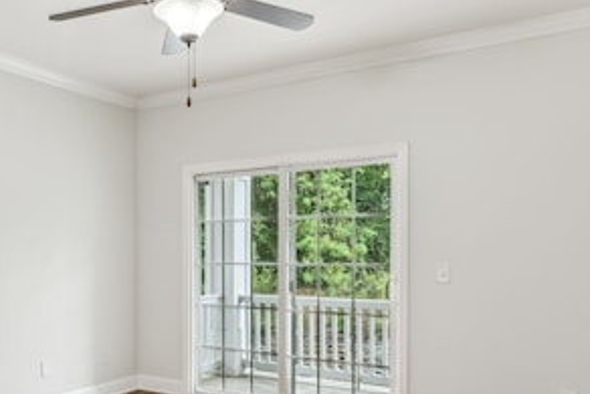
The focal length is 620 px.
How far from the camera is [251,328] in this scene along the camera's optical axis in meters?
5.30

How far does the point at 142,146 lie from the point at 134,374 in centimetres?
209

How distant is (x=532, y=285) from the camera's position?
4.19 meters

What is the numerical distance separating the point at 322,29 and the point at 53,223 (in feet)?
7.84

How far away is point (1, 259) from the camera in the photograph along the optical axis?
409 cm

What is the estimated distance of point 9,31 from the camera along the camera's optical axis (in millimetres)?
3769

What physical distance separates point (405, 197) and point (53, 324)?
2748 millimetres

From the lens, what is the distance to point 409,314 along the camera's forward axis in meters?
4.47

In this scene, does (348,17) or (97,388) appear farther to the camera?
(97,388)

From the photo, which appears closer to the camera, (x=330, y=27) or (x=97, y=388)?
(x=330, y=27)

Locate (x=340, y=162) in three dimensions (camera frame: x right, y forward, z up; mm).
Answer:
(300, 4835, 237)

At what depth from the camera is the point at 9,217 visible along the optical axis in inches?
165

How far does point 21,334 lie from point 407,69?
330cm

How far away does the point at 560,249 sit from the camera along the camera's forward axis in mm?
4141

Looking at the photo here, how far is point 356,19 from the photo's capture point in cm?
403

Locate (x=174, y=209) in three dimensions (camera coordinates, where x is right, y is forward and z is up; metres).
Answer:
(-1.06, 5.38, -0.11)

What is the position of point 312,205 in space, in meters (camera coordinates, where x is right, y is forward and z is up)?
(0.10, 4.98, -0.08)

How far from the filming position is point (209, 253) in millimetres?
5384

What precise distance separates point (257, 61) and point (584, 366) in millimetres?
2884

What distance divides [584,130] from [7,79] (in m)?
3.73
